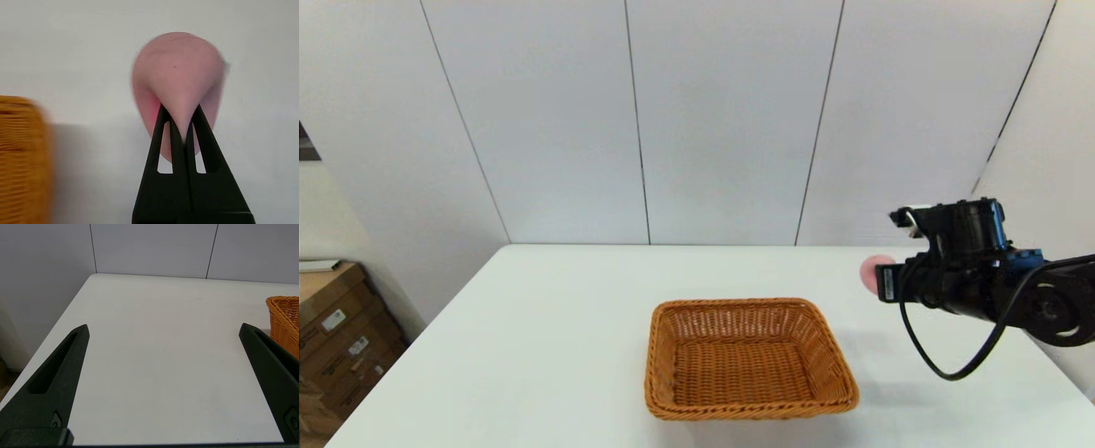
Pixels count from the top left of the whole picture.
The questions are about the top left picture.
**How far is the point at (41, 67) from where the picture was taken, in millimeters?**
I'd estimate 296 millimeters.

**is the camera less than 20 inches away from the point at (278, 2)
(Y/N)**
Y

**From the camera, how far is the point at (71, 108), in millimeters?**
Close to 283 millimeters.

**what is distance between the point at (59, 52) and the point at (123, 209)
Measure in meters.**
Straight line: 0.215 meters.

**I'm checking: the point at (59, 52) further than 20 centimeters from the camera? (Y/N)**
Y

